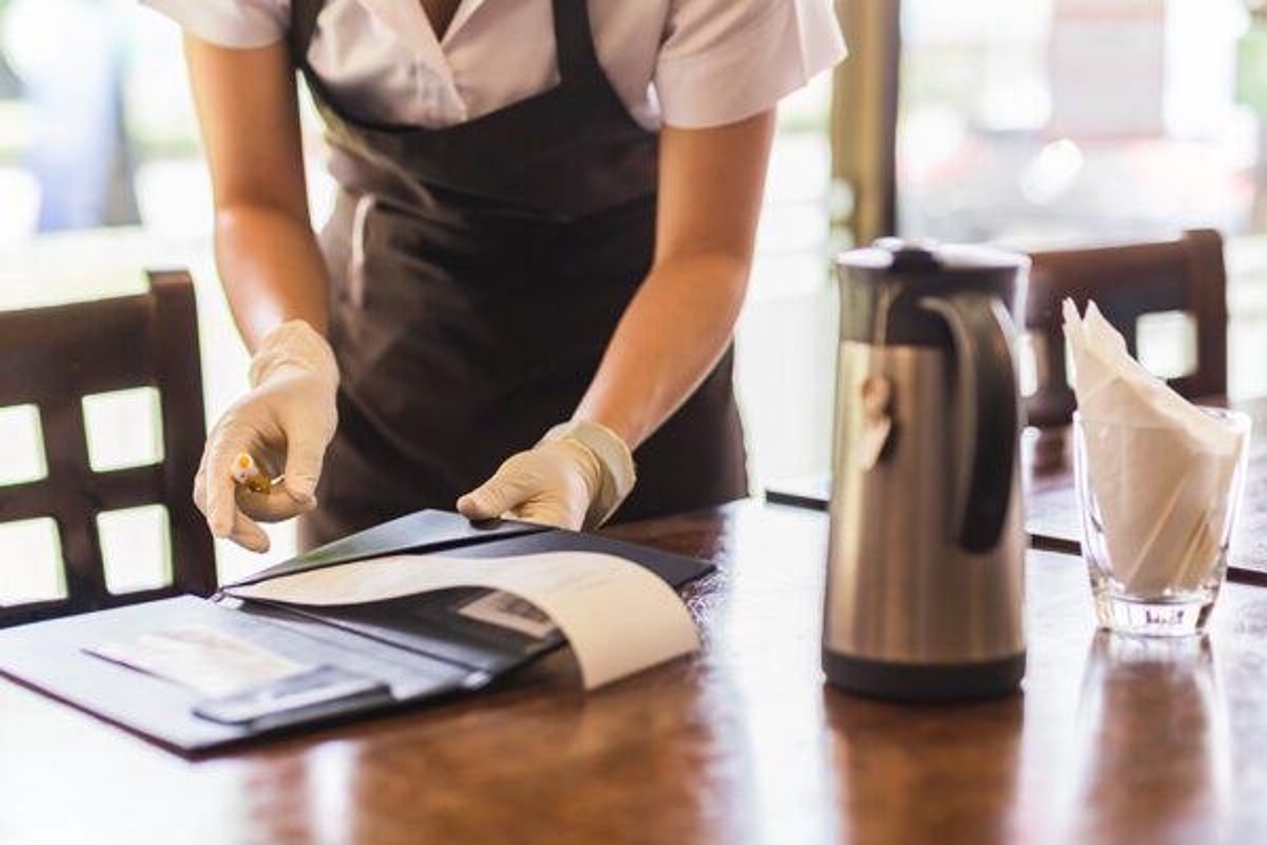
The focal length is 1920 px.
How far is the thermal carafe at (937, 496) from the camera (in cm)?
100.8
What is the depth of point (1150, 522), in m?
1.15
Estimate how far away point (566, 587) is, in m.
1.09
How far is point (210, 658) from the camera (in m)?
1.07
